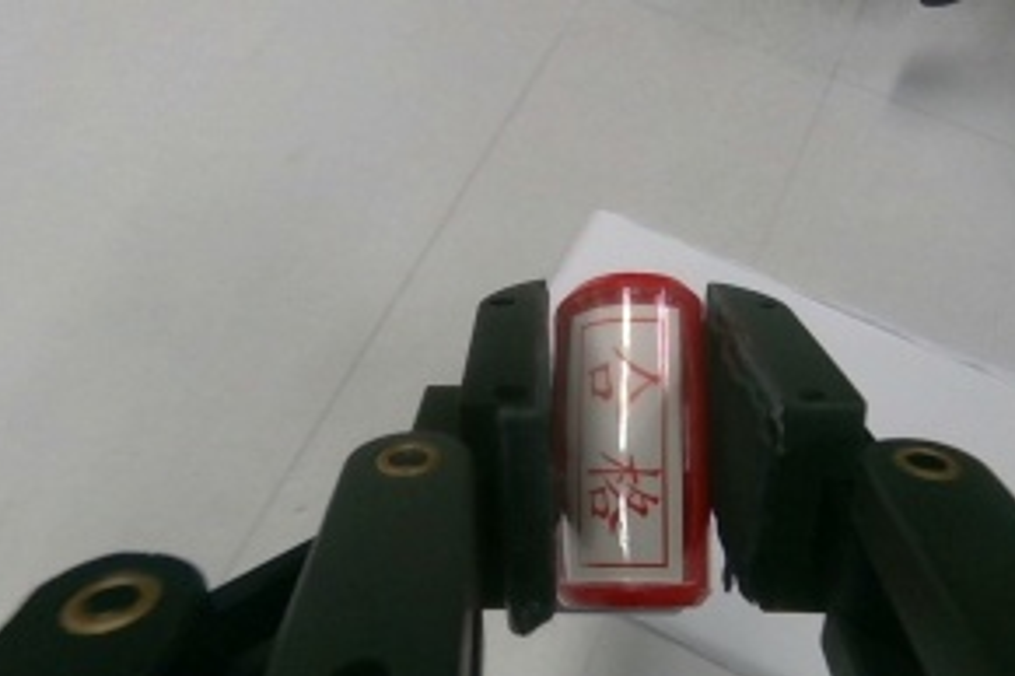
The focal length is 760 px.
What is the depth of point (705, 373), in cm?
10.8
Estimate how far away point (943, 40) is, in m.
0.274
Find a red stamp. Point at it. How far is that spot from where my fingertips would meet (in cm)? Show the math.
Where the fingertips would meet: at (607, 387), depth ≈ 10.8 cm
Red stamp: at (631, 439), depth ≈ 10.3 cm
Forward = object depth - fingertip depth = 10.3 - 10.8 = -0.5 cm
Right of the fingertips ≈ 0.3 cm
Down from the fingertips ≈ 0.7 cm
Straight-line distance = sqrt(forward^2 + right^2 + down^2) = sqrt((-0.5)^2 + 0.3^2 + 0.7^2) = 0.9 cm
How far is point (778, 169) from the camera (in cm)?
24.6
